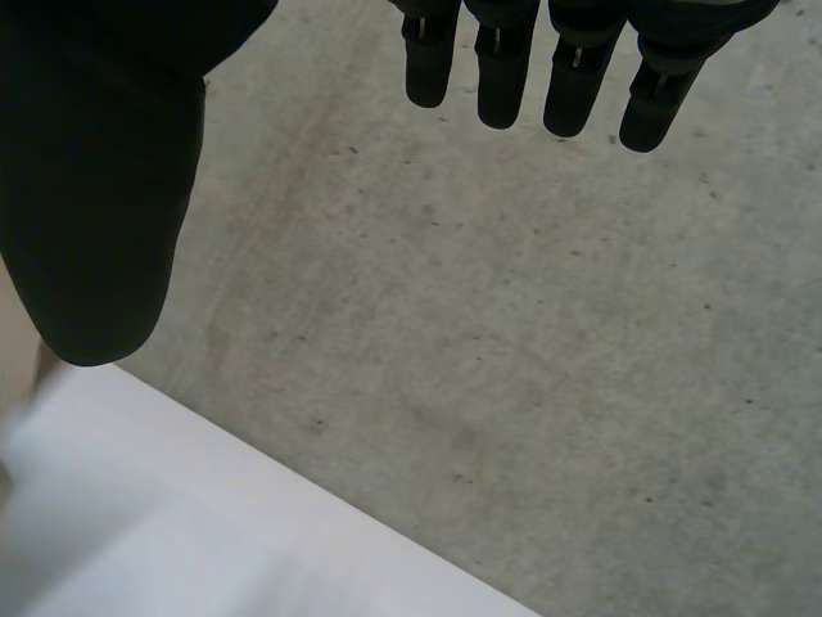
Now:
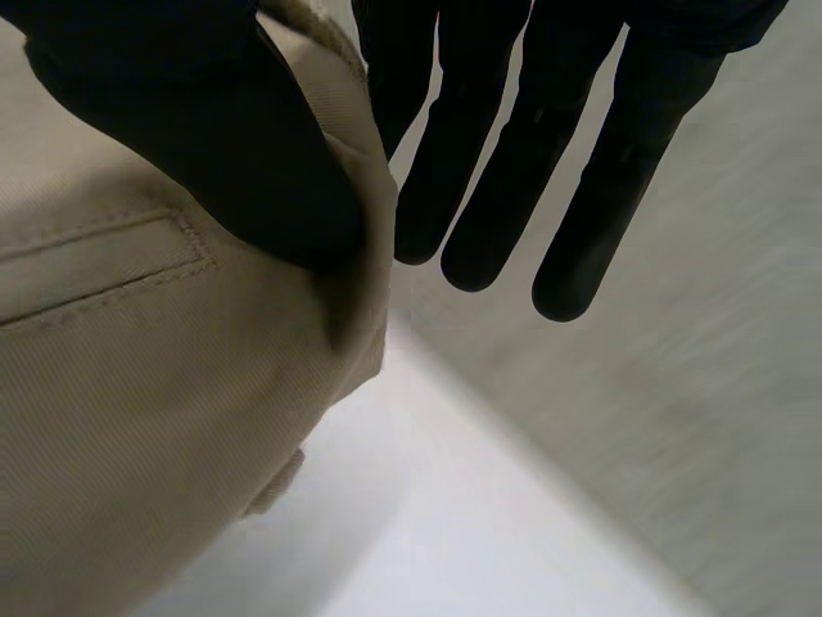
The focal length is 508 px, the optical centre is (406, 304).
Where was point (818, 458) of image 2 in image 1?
[563, 446]
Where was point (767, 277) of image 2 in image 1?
[498, 319]
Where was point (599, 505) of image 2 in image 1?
[424, 534]
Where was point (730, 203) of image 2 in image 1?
[460, 269]
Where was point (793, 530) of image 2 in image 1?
[562, 507]
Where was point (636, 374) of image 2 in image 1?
[426, 416]
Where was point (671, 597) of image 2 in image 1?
[494, 592]
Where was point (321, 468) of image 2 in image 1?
[141, 578]
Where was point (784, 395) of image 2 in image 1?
[531, 405]
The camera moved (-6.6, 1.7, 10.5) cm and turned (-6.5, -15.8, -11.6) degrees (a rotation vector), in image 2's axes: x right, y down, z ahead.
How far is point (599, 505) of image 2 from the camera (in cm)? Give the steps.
Match in image 1: (424, 534)
Lens distortion: small
Without the rotation = (424, 534) rotated by (6.5, 15.8, 11.6) degrees = (523, 488)
Disparity in x = 523 - 599 = -76 px
Pixels from centre = 523 - 406 = 117 px
Depth = (focal length * move right - pixels from centre * move ahead) / disparity = (508 * (-6.6) - 117 * 10.5) / (-76) = (-3352.8 - 1228.5) / (-76) = -4581.3 / (-76) = 60.3 cm
